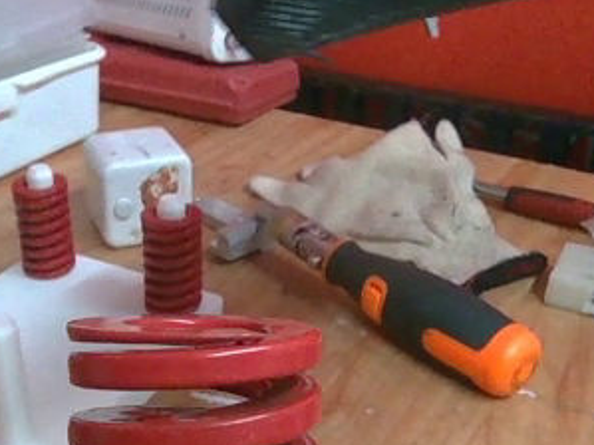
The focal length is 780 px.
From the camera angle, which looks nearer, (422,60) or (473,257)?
(473,257)

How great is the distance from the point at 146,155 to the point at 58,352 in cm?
15.1

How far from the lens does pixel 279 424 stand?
0.274 ft

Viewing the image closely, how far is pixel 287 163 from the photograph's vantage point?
60.7 cm

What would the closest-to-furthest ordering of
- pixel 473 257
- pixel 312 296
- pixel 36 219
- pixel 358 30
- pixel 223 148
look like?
pixel 358 30 < pixel 36 219 < pixel 312 296 < pixel 473 257 < pixel 223 148

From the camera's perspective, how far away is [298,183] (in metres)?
0.549

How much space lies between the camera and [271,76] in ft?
2.295

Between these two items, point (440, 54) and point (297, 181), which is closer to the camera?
point (297, 181)

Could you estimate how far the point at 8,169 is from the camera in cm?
55.5

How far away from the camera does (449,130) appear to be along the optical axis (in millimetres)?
562

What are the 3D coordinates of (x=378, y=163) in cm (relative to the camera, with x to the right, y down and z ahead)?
(5.2, -3.8, 52.7)

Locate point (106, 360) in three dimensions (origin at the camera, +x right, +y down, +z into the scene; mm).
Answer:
(-20, 15, 80)

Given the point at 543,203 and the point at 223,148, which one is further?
the point at 223,148

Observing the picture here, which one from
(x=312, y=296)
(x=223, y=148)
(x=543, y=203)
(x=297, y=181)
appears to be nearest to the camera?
(x=312, y=296)

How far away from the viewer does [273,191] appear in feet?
1.788

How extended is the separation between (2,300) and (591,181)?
17.02 inches

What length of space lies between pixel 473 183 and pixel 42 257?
12.09 inches

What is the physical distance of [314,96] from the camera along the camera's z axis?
30.15 inches

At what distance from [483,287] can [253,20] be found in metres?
0.333

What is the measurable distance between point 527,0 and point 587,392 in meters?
0.412

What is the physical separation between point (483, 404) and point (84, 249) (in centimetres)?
25.0

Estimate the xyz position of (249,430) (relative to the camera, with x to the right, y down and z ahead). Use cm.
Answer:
(-0.5, 2.2, 8.1)

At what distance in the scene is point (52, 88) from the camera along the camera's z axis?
22.57 inches
